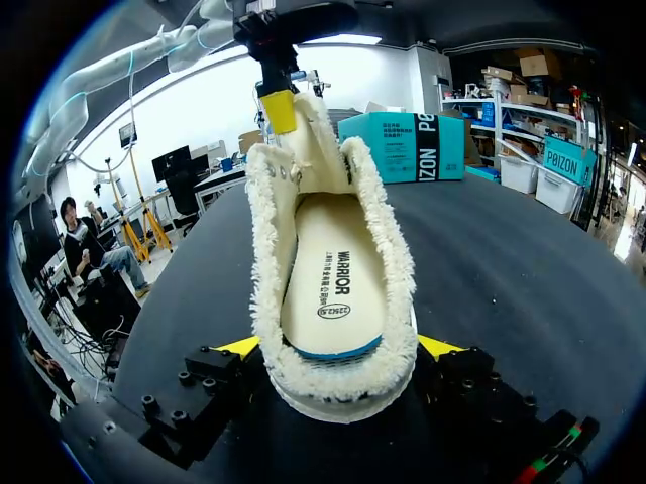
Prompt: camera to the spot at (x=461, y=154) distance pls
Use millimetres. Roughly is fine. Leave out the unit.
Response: 375

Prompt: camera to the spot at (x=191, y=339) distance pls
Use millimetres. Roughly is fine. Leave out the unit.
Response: 123

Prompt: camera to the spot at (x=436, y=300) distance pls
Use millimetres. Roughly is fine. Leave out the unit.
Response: 135

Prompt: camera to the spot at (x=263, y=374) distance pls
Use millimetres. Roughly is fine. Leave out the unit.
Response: 99

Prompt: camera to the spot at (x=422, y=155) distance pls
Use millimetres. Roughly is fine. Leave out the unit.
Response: 368

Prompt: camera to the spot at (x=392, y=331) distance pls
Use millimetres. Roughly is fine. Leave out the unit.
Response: 71

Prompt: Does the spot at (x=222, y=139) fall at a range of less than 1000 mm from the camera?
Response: No

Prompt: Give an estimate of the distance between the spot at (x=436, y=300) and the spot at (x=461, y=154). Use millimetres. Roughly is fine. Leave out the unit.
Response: 410

